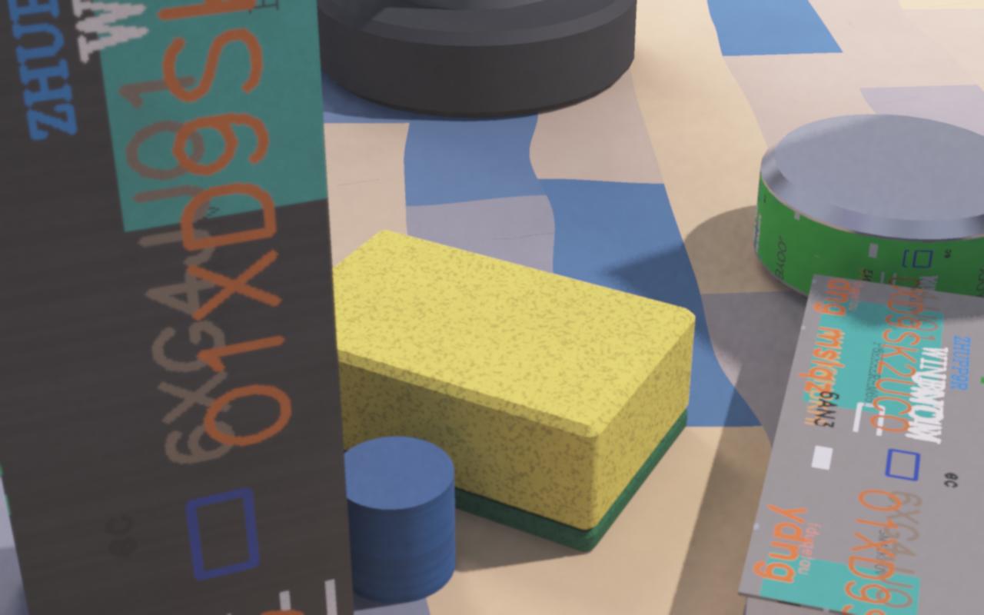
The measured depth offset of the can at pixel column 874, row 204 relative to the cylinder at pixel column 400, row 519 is 4.4 in.
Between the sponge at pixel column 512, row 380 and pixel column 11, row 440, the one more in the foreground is pixel column 11, row 440.
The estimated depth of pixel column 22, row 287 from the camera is 10.3 in.
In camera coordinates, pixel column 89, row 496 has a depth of 11.3 in.
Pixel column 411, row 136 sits 23.1 in from the camera.
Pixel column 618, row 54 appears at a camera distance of 24.4 in.
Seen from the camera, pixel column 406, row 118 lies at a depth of 23.7 in.
